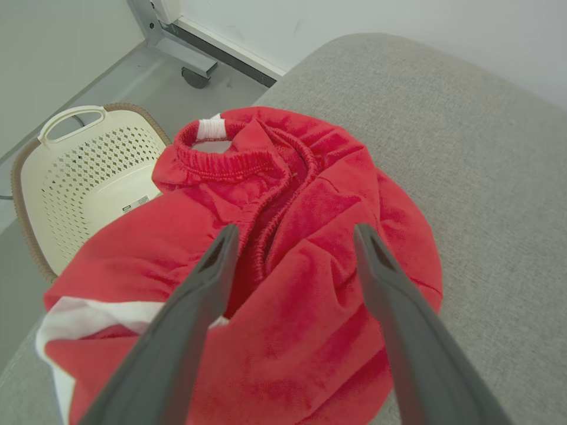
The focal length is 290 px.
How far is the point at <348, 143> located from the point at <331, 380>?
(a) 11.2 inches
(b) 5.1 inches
(b) 5.1 inches
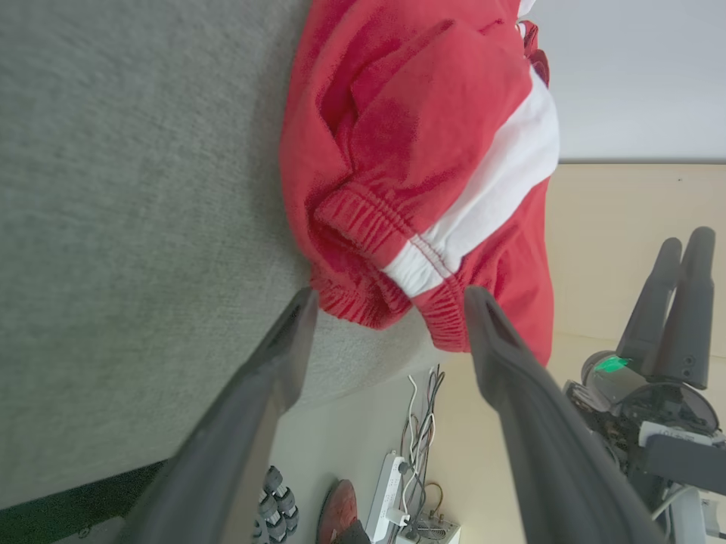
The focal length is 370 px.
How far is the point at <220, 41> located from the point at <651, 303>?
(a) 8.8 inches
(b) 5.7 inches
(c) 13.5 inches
(a) 8.8 inches
